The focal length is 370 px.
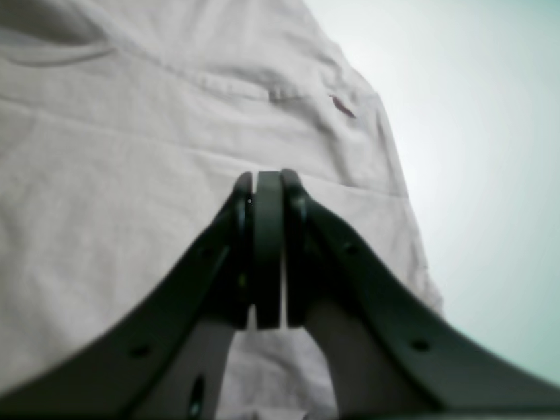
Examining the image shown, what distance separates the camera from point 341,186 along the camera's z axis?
0.265 meters

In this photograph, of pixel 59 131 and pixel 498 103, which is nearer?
pixel 59 131

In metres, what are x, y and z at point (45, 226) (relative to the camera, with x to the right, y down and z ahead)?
(-0.131, 0.009, 0.204)

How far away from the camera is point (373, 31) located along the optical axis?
31.4 centimetres

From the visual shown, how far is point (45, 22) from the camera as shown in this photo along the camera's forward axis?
0.235 metres

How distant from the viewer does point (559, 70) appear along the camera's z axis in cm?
37.1

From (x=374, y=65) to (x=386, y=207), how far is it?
12.1cm

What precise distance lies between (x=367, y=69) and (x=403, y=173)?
0.091 meters

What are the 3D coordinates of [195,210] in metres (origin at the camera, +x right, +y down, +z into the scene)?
(-0.053, 0.000, 0.232)

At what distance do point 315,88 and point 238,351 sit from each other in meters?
0.194

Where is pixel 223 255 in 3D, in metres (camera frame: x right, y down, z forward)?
(-0.013, 0.010, 0.082)

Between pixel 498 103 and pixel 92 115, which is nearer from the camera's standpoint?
pixel 92 115

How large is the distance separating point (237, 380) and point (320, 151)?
16.0 cm

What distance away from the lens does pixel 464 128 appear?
0.314 metres

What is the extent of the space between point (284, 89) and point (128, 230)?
0.148m

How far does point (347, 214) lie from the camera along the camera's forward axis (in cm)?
26.2

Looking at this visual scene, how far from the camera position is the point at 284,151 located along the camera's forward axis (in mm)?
258

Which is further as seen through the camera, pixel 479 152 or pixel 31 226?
pixel 479 152

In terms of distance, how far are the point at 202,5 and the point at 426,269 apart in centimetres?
25.5

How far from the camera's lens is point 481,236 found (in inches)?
11.40

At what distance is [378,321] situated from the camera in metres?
0.062
